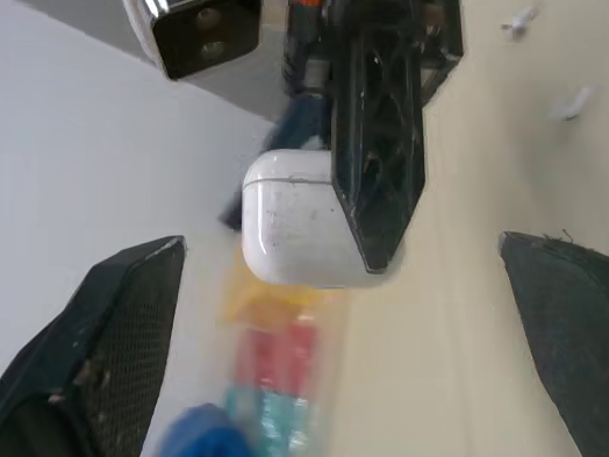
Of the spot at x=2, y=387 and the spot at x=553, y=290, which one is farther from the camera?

The spot at x=553, y=290.

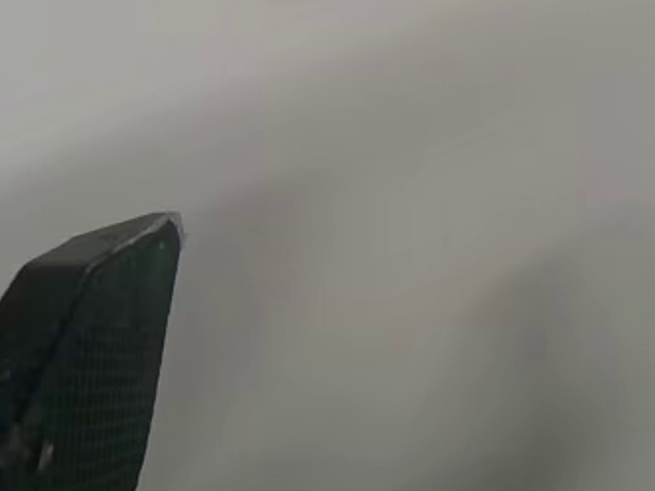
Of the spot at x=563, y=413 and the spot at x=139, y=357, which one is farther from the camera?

The spot at x=563, y=413.

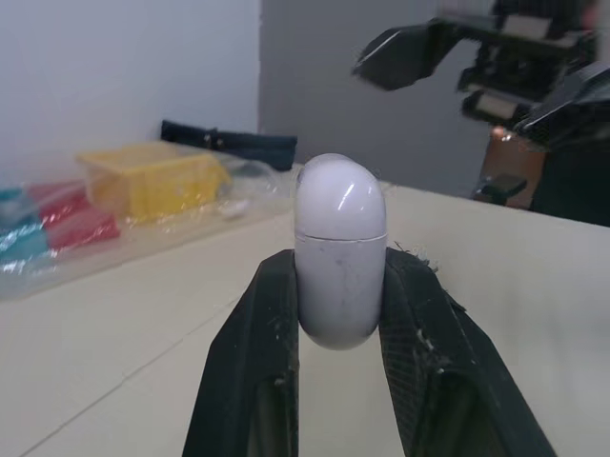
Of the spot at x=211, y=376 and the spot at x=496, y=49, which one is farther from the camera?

The spot at x=496, y=49.

